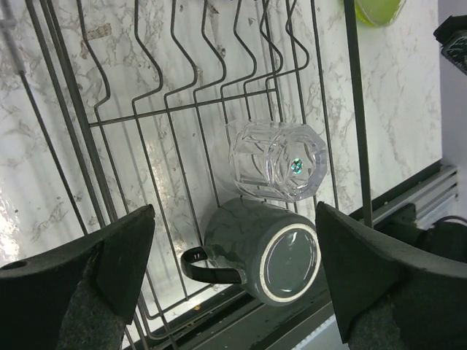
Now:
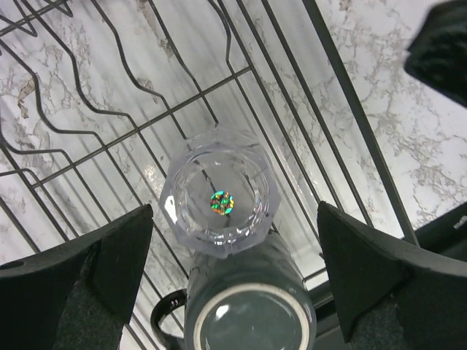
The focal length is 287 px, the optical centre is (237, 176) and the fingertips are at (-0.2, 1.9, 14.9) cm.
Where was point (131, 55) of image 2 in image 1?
[194, 46]
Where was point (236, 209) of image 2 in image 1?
[302, 171]
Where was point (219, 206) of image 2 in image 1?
[295, 167]
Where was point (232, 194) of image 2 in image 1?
[302, 160]
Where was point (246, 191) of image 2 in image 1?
[309, 160]
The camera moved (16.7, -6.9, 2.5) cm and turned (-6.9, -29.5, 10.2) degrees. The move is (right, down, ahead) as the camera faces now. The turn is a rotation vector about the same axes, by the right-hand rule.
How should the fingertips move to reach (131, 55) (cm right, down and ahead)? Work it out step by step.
Match in image 1: (194, 46)
Lens distortion: small
With the camera's turn undone = (194, 46) rotated by (6.9, 29.5, -10.2) degrees = (319, -8)
Shift in x = 319 − 131 = 188 px
Pixels from centre = 319 − 237 = 82 px
Depth = (focal length × move right − pixels from centre × move ahead) / shift = (287 × 16.7 − 82 × 2.5) / 188 = (4792.9 − 205) / 188 = 4587.9 / 188 = 24.4 cm
Right of the camera = (x − centre x) × depth / focal length = (131 − 237) × 24.4 / 287 = -9.0 cm
Down from the camera = (y − centre y) × depth / focal length = (55 − 176) × 24.4 / 287 = -10.3 cm
Offset = (right, down, depth) − fingertips = (-9.0, -10.3, 24.4) − (-0.2, 1.9, 14.9) = (-8.8, -12.2, 9.5) cm
Between the fingers? no
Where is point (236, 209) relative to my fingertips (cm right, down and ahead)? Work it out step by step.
Match in image 1: (302, 171)
Lens distortion: small
With the camera's turn undone = (302, 171) rotated by (6.9, 29.5, -10.2) degrees = (493, 97)
Shift in x = 493 − 236 = 257 px
Pixels from centre = 493 − 237 = 256 px
Depth = (focal length × move right − pixels from centre × move ahead) / shift = (287 × 16.7 − 256 × 2.5) / 257 = (4792.9 − 640) / 257 = 4152.9 / 257 = 16.2 cm
Right of the camera = (x − centre x) × depth / focal length = (236 − 237) × 16.2 / 287 = -0.1 cm
Down from the camera = (y − centre y) × depth / focal length = (209 − 176) × 16.2 / 287 = 1.9 cm
Offset = (right, down, depth) − fingertips = (-0.1, 1.9, 16.2) − (-0.2, 1.9, 14.9) = (0.1, 0.0, 1.3) cm
Between the fingers? maybe
